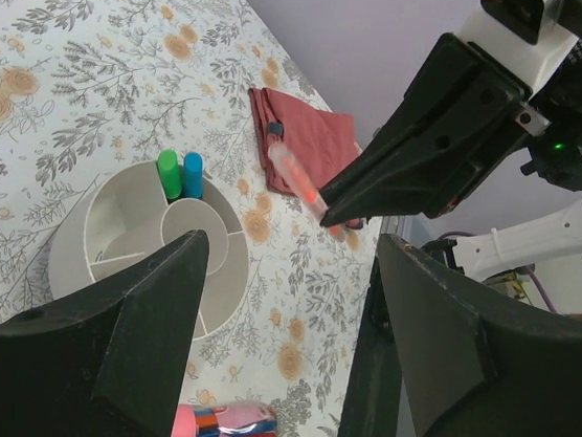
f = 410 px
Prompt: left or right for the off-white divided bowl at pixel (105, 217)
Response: left

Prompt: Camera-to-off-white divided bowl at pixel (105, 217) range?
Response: 359mm

